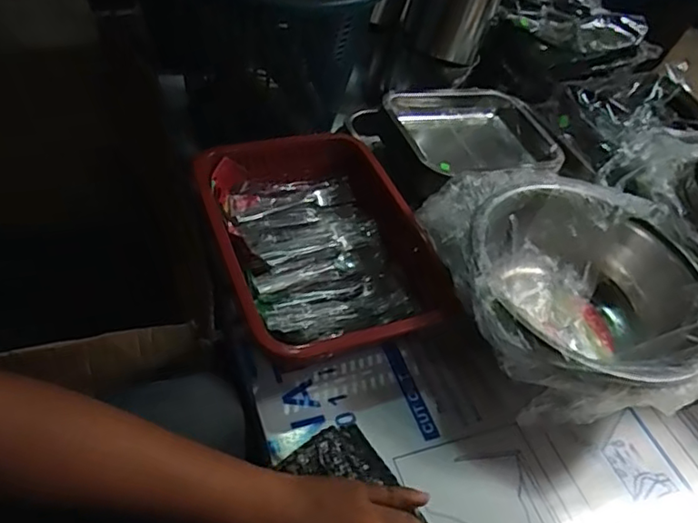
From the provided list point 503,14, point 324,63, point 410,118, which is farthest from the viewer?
point 503,14

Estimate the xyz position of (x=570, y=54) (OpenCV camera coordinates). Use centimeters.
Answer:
(36.6, -34.4, 97.3)

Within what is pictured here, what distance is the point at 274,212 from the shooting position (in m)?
0.803

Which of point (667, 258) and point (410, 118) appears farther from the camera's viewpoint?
point (410, 118)

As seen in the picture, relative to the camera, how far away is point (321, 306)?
0.703 metres

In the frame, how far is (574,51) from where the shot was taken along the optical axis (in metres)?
0.959

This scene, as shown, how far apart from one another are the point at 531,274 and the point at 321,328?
28.5 cm

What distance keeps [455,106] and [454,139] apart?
70 millimetres

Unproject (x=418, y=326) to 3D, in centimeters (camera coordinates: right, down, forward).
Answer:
(7.6, 7.1, 64.3)

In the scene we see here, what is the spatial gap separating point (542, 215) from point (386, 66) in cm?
46.1

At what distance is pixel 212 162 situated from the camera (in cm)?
74.8

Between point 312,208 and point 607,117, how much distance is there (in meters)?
0.518

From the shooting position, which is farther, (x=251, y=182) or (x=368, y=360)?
(x=251, y=182)

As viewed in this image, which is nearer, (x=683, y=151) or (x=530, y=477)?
(x=530, y=477)

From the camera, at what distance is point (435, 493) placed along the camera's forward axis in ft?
1.995

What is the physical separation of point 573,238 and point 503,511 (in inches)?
13.16

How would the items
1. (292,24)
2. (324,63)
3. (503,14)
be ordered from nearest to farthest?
(292,24), (324,63), (503,14)

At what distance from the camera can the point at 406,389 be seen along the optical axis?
0.681 m

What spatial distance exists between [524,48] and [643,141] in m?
0.329

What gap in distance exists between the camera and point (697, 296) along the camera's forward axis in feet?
2.224

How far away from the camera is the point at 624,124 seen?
37.70 inches

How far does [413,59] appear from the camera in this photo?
105.3 centimetres

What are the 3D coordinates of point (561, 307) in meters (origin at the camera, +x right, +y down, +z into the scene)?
(0.266, 0.057, 0.744)
